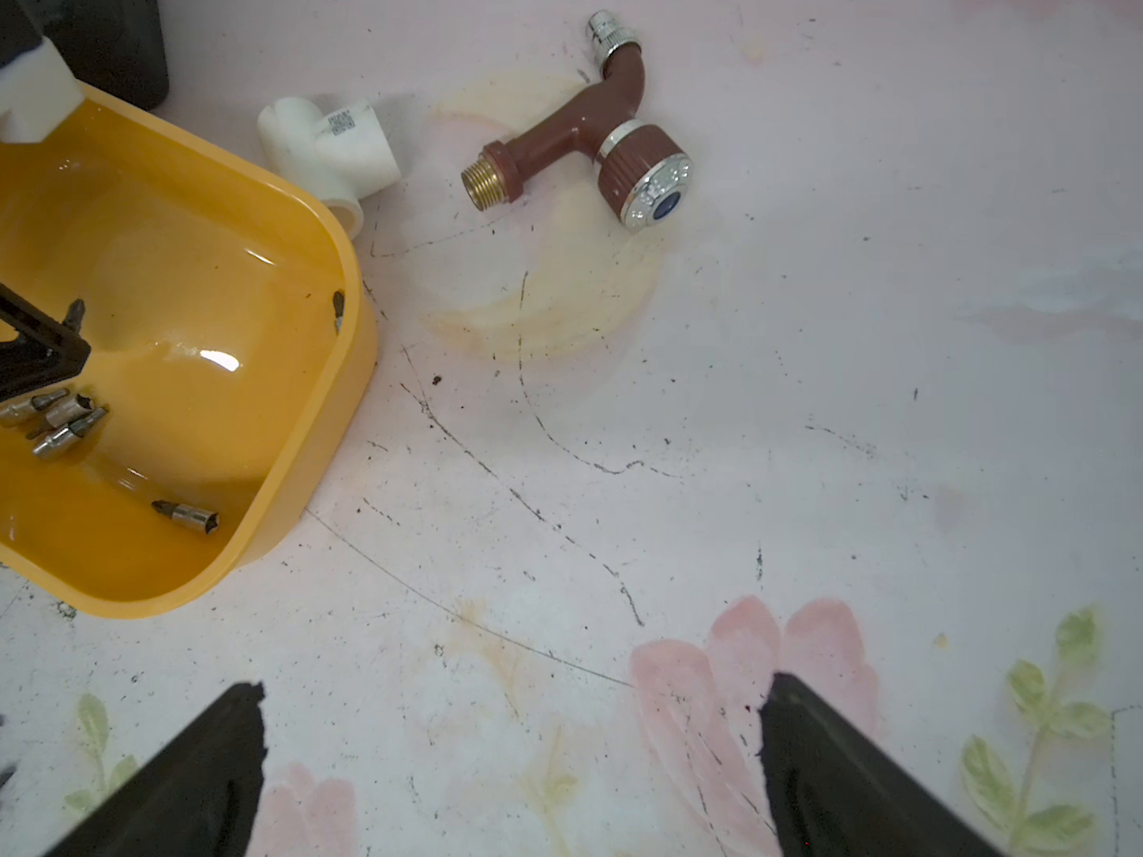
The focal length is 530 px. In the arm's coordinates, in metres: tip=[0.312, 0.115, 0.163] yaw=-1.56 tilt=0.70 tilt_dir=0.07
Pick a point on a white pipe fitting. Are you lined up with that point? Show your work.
White pipe fitting: pixel (332, 153)
Going straight down, the gripper lands at: (527, 608)
Offset right in the picture ≈ -0.088 m
Offset up in the picture ≈ 0.188 m
Picture right, in the arm's axes = (cos(yaw), sin(yaw)) = (cos(-1.56), sin(-1.56)) = (0.011, -1.000)
Picture up, in the arm's axes = (-sin(yaw), cos(yaw)) = (1.000, 0.011)
Move = offset right · picture right + offset up · picture up = -0.088 · (0.011, -1.000) + 0.188 · (1.000, 0.011) = (0.187, 0.090) m
New position = tip + move = (0.312, 0.115) + (0.187, 0.090) = (0.499, 0.205) m
Distance to move = √(0.187² + 0.090²) = 0.208 m
Lined up (within 0.02 m)? 0.208 ≥ 0.02, so no
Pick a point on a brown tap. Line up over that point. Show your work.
Brown tap: pixel (595, 127)
Going straight down, the gripper lands at: (527, 608)
Offset right in the picture ≈ 0.033 m
Offset up in the picture ≈ 0.204 m
Picture right, in the arm's axes = (cos(yaw), sin(yaw)) = (cos(-1.56), sin(-1.56)) = (0.011, -1.000)
Picture up, in the arm's axes = (-sin(yaw), cos(yaw)) = (1.000, 0.011)
Move = offset right · picture right + offset up · picture up = 0.033 · (0.011, -1.000) + 0.204 · (1.000, 0.011) = (0.204, -0.031) m
New position = tip + move = (0.312, 0.115) + (0.204, -0.031) = (0.516, 0.084) m
Distance to move = √(0.204² + (-0.031)²) = 0.206 m
Lined up before moving (within 0.02 m)? 0.206 ≥ 0.02, so no
